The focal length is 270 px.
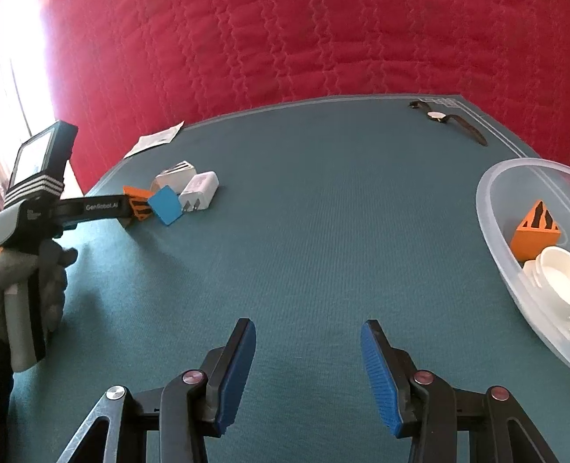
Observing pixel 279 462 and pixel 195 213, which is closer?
pixel 279 462

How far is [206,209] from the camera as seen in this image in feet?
0.880

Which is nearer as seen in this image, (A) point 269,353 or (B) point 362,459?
(B) point 362,459

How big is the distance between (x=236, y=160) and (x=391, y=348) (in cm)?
31.2

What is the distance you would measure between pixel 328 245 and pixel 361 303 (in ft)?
0.179

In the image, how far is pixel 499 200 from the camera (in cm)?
15.8

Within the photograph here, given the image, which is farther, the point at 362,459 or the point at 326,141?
the point at 326,141

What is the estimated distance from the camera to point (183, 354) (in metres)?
0.145

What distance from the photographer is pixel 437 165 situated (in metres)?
0.245

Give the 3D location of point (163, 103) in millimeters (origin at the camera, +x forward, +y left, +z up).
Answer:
(588, 311, 328)

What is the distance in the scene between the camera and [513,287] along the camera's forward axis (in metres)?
0.094

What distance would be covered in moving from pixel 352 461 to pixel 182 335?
0.124m

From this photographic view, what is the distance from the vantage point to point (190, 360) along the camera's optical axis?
14.2cm

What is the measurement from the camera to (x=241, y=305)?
16.6cm

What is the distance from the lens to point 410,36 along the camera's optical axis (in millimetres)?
402

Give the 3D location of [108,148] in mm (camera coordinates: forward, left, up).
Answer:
(689, 554, 268)

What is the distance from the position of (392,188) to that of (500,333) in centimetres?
15.4

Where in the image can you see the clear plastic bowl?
(503, 220)
